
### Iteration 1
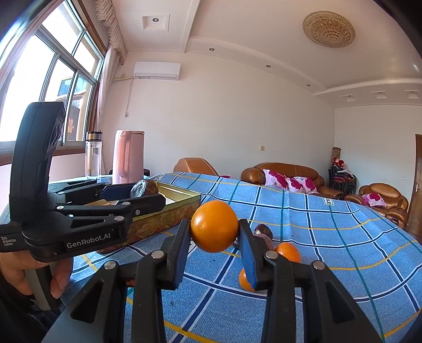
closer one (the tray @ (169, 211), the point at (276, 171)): the tray @ (169, 211)
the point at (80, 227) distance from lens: 0.07 m
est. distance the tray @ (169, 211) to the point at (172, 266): 0.25 m
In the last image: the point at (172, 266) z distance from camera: 0.07 m

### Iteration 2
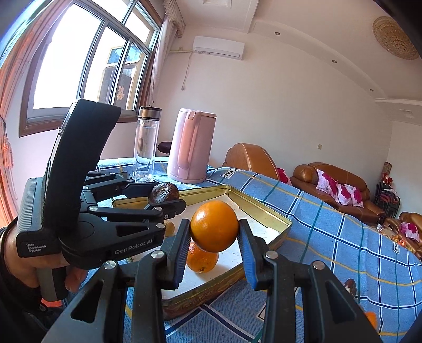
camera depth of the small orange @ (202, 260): 0.18 m
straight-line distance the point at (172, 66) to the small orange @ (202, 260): 2.86 m
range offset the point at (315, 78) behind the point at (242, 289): 1.83 m
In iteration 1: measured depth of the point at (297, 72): 2.47 m
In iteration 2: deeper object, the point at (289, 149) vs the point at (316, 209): the point at (289, 149)
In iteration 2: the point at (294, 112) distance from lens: 2.28 m
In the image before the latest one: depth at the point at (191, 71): 2.37 m
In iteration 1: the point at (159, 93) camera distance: 2.33 m
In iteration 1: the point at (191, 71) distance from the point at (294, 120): 2.37 m
